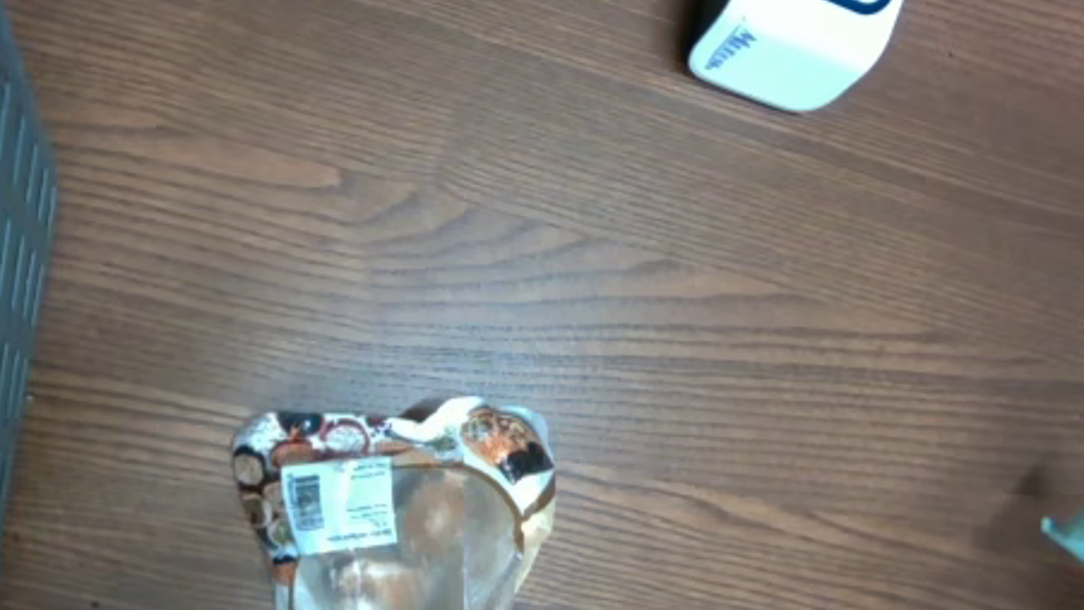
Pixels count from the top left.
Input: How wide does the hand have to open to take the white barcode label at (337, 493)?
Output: approximately 4.7 cm
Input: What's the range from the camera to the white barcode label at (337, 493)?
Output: approximately 34.1 cm
